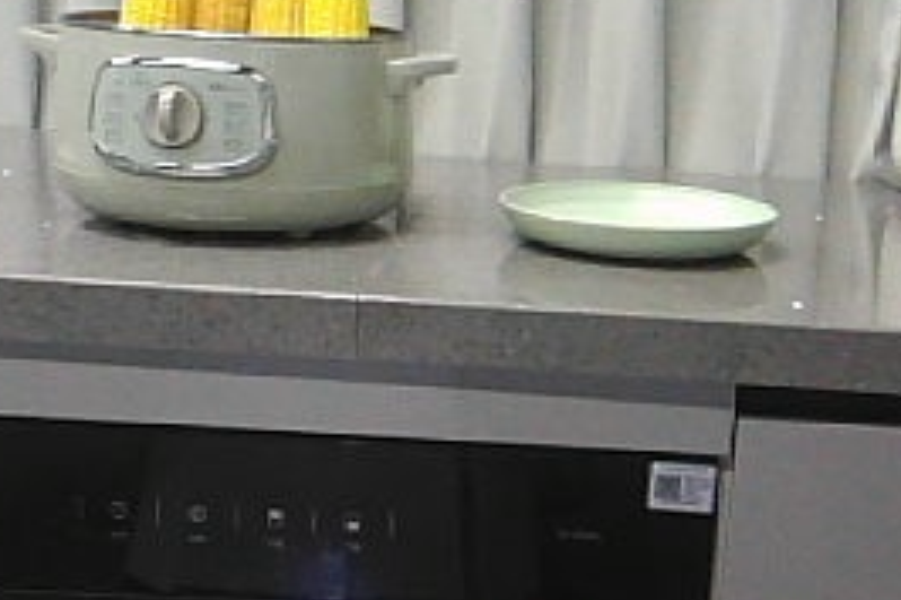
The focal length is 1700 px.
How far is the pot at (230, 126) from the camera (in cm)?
111.3
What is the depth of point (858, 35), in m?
1.589
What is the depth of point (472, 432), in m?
1.016
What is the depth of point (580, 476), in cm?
102.3
